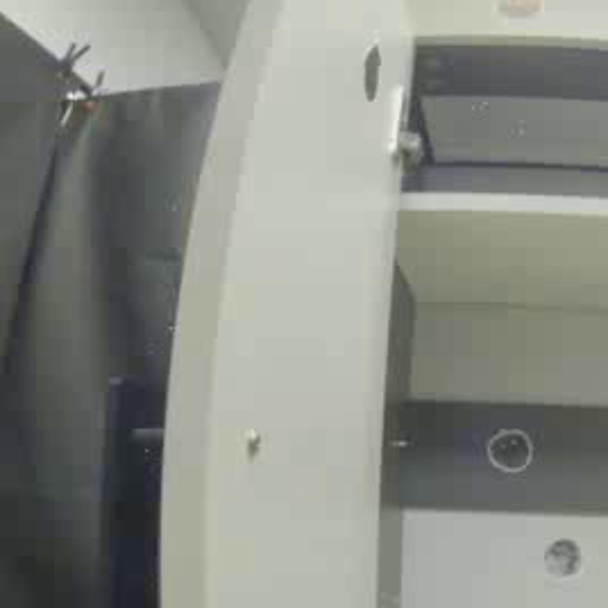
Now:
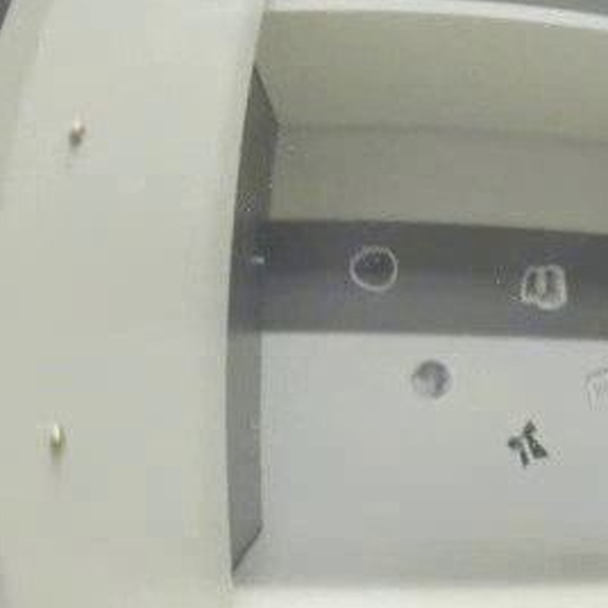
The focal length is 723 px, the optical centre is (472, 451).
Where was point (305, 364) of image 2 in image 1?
[444, 541]
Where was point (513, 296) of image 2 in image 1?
out of view
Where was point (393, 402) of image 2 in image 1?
[527, 580]
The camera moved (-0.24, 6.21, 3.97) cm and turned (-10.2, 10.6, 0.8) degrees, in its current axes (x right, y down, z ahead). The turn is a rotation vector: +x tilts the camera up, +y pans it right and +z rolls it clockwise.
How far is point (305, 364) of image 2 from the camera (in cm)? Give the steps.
Same point in image 1: (444, 541)
Lens distortion: too large to triangulate
Estimated depth ≈ 61.2 cm
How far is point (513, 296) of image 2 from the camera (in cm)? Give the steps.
Same point in image 1: out of view, so can't triangulate
Estimated depth ≈ 64.0 cm
